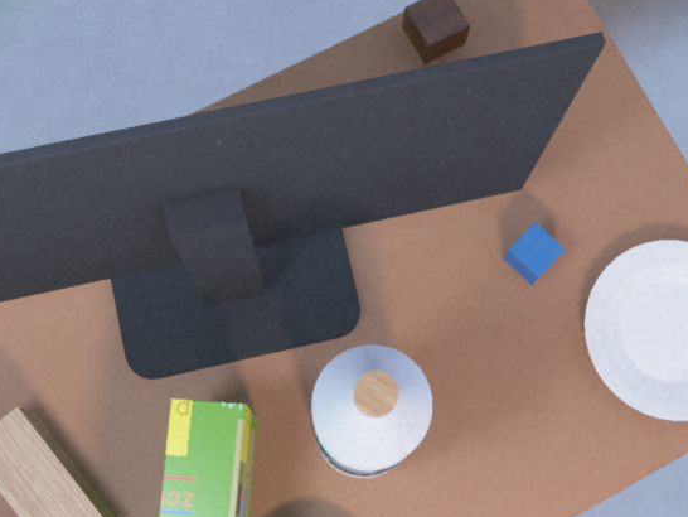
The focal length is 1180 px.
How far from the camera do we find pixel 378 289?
3.657 ft

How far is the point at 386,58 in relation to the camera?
116.5 centimetres

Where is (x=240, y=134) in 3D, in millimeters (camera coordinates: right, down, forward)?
(-65, -77, 738)

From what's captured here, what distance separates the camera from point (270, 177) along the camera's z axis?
33.06 inches

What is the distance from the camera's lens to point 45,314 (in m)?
1.11

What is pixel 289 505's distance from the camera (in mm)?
1071

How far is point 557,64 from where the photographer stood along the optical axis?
74.2cm

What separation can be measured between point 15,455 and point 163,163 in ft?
1.25

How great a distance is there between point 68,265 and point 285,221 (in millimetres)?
176

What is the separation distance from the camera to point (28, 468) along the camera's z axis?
3.331 feet

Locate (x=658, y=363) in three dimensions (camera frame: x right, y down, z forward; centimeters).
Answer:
(29.5, 9.9, 109.8)

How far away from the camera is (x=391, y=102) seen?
743 millimetres

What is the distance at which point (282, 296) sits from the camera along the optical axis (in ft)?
3.62

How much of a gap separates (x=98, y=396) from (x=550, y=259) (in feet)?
1.42

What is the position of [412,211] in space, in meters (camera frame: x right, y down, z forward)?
(0.060, -0.041, 1.032)
